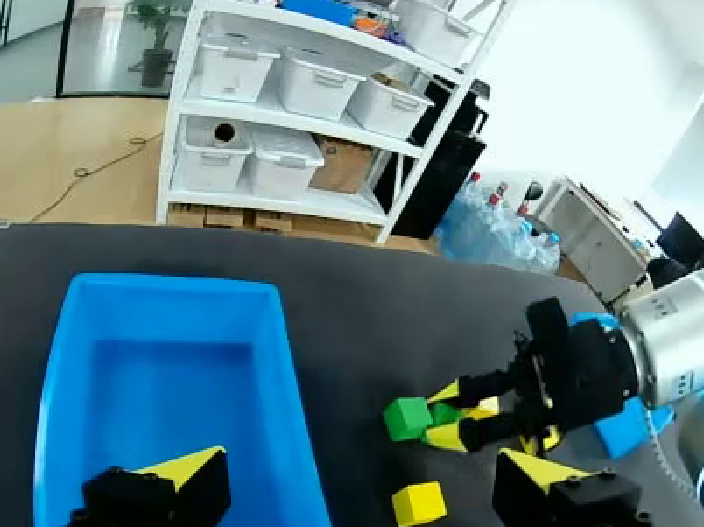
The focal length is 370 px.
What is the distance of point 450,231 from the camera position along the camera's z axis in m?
2.05

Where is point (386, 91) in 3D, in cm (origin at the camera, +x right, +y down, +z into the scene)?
(13.3, -70.9, 139.5)

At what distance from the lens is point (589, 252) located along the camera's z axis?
2.60 metres

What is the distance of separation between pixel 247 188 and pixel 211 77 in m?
0.53

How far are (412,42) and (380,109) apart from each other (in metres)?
0.33

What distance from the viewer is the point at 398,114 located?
148.9 centimetres

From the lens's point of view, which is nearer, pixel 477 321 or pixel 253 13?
pixel 477 321

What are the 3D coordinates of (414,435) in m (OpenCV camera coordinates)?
(0.055, 0.151, 0.298)

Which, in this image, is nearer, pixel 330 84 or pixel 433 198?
pixel 330 84

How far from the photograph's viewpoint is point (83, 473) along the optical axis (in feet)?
0.57

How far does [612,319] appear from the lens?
0.55 metres

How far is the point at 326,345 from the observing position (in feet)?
1.17

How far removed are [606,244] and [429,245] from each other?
1628 mm

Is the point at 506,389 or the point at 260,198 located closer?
the point at 506,389

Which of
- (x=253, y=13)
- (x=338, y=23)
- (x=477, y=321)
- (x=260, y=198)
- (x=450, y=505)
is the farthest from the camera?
(x=260, y=198)

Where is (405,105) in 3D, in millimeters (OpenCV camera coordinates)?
(220, -678, 1462)

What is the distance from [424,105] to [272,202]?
782mm

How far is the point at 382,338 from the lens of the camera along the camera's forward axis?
0.39 metres

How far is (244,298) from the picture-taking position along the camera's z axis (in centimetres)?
28.4

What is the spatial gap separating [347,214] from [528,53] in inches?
63.58

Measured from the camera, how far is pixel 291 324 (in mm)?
360

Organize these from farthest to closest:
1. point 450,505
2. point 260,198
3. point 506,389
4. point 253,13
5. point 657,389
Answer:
1. point 260,198
2. point 253,13
3. point 506,389
4. point 450,505
5. point 657,389

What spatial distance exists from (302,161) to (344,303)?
1205 mm
